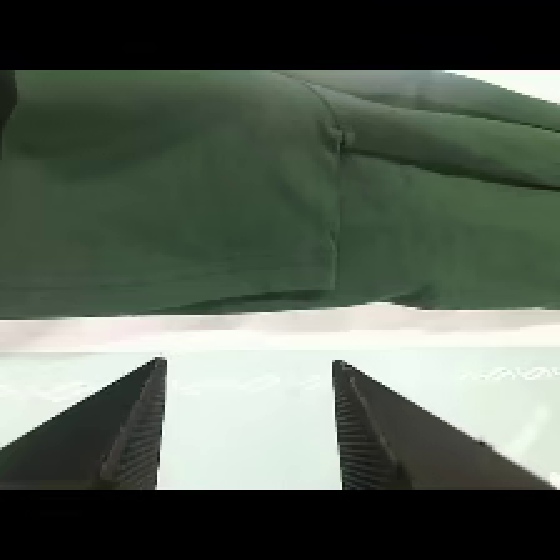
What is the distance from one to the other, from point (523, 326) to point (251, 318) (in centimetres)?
20.9

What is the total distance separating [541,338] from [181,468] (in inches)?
10.84

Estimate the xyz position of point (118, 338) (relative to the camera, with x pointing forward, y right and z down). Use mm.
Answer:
(308, -73, 25)

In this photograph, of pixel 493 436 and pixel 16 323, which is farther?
pixel 493 436

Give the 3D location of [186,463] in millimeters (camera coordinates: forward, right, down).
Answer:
(312, -39, 91)

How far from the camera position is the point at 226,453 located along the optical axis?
1.057ft

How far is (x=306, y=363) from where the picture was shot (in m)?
0.350

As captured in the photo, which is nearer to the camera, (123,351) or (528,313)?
(123,351)

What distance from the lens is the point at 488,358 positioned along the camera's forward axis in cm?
40.7

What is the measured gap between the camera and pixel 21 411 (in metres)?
0.285

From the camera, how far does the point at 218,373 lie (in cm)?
32.7

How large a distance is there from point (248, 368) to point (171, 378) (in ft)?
0.146

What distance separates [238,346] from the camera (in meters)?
0.335

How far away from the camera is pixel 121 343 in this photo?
308mm

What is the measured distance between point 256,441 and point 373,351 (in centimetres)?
9.4

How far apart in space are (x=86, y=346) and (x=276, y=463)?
0.400 feet

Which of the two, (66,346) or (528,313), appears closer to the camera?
(66,346)

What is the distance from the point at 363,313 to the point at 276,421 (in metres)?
0.088

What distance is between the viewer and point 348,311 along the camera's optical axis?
0.367m

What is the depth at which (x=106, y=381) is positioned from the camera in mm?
303

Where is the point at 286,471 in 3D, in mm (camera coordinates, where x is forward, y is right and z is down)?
(335, 14, 101)
